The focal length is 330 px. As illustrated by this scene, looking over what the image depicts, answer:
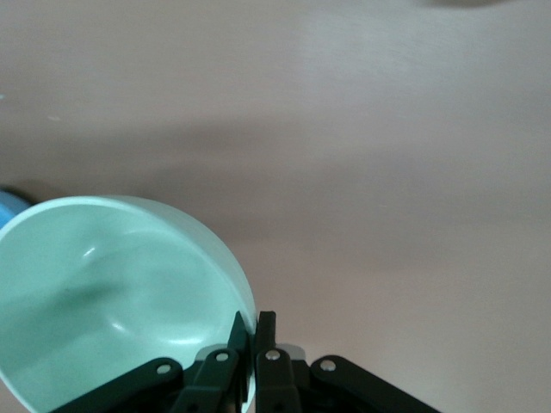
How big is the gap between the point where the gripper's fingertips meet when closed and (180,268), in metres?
0.052

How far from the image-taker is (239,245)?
0.381 metres

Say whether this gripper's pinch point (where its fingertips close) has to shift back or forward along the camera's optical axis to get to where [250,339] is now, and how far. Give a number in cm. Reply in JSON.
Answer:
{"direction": "back", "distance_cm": 2.1}

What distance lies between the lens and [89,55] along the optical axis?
0.319 m

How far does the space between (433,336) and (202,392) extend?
0.395m

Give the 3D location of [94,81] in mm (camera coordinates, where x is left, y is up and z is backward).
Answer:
(182, 126, -327)

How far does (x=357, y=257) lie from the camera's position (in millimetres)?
377

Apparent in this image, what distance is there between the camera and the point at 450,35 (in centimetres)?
29.6

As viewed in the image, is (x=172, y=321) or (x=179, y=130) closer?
(x=172, y=321)

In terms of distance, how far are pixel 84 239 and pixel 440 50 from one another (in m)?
0.322

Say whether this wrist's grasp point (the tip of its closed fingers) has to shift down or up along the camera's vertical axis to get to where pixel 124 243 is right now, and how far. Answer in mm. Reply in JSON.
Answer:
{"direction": "up", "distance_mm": 41}

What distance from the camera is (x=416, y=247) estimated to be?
0.369 m

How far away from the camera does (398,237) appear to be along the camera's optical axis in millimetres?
366

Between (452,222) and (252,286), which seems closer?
(452,222)

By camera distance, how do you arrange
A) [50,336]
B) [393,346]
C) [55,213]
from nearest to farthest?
1. [55,213]
2. [50,336]
3. [393,346]

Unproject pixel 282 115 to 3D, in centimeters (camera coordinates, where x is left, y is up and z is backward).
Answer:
(-0.5, 9.1, -32.8)

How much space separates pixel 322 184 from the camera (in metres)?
0.351

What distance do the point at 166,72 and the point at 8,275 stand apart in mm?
238

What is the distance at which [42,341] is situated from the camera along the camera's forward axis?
16.6 cm

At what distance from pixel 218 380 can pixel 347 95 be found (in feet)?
0.930

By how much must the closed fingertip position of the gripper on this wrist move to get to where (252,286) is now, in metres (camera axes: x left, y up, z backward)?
(0.019, -0.034, -0.234)

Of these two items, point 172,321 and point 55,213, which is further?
point 172,321

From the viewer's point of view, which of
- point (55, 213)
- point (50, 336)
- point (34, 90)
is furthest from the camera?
point (34, 90)

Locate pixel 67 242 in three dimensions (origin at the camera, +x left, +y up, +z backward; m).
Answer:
(0.102, -0.017, -0.160)

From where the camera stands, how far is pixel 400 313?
397 millimetres

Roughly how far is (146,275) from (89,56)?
10.04 inches
